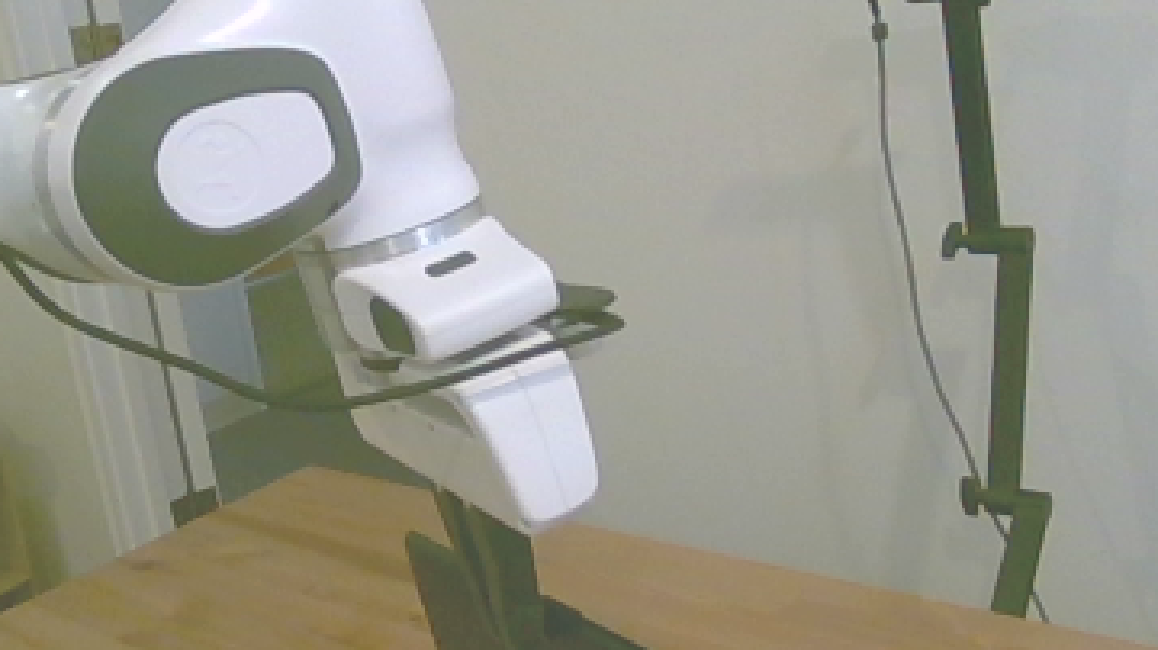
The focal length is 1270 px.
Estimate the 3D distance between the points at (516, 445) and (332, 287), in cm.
10.7
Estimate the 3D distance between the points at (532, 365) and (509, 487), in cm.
4.9
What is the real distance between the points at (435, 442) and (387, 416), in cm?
5.7
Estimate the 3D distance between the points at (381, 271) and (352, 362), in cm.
12.8
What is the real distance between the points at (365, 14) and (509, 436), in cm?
17.6
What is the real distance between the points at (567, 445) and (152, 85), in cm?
20.8
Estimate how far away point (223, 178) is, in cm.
46.1
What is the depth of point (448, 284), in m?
0.506
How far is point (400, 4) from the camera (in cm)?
51.4
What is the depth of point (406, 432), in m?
0.597
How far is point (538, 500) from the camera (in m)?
0.501
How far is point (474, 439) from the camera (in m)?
0.520
